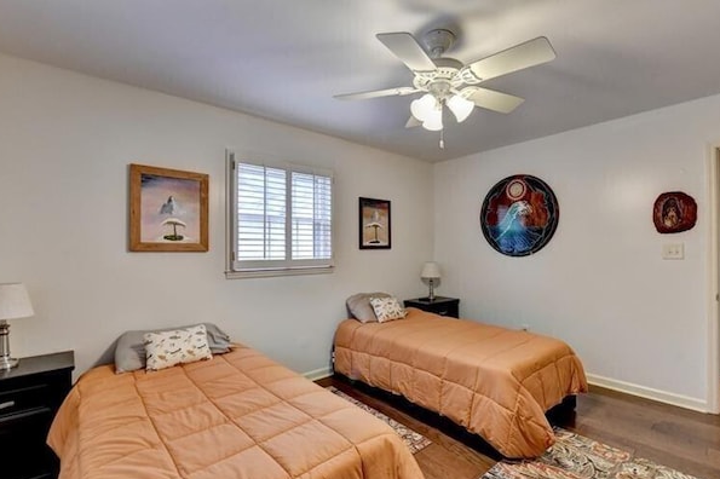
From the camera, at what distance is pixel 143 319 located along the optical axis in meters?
2.76

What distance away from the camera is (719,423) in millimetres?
2644

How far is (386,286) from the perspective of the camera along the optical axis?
4439 mm

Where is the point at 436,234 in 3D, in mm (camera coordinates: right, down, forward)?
(1058, -75, 5045)

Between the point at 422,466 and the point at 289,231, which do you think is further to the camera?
the point at 289,231

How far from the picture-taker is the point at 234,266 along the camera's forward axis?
318 centimetres

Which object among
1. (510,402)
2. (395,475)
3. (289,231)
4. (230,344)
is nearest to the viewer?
(395,475)

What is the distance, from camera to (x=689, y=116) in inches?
115

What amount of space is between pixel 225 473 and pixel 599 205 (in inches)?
145

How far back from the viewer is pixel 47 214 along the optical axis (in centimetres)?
242

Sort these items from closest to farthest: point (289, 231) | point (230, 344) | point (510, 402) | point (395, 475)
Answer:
point (395, 475) < point (510, 402) < point (230, 344) < point (289, 231)

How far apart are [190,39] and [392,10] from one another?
1149mm

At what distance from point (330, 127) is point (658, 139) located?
2.90 m

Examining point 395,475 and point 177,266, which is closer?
point 395,475

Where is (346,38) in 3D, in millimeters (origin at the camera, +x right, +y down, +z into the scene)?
(-71, -1113, 2033)

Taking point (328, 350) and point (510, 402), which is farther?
point (328, 350)

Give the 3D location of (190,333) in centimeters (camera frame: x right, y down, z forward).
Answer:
(-121, 67, 269)

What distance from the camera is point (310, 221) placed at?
12.1 ft

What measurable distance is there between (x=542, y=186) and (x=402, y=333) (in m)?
2.18

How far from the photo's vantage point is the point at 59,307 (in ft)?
8.05

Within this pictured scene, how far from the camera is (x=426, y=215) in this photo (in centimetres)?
496

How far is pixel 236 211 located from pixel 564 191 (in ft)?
10.5

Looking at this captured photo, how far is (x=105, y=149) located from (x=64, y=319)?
1179 millimetres
